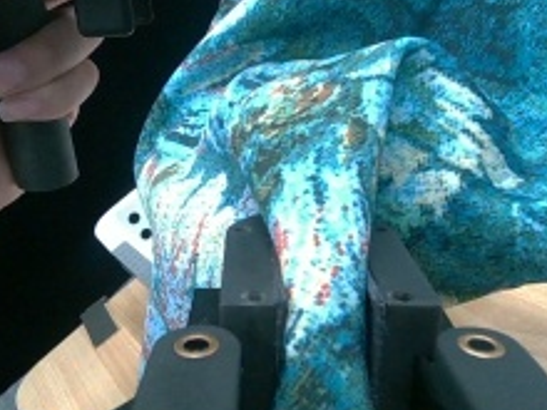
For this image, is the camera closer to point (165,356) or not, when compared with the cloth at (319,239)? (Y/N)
Y
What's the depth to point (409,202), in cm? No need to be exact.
13 cm
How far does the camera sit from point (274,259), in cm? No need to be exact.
9 cm
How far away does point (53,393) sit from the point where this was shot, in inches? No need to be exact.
14 in
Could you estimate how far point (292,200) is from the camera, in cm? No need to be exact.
10 cm
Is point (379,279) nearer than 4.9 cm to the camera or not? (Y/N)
N
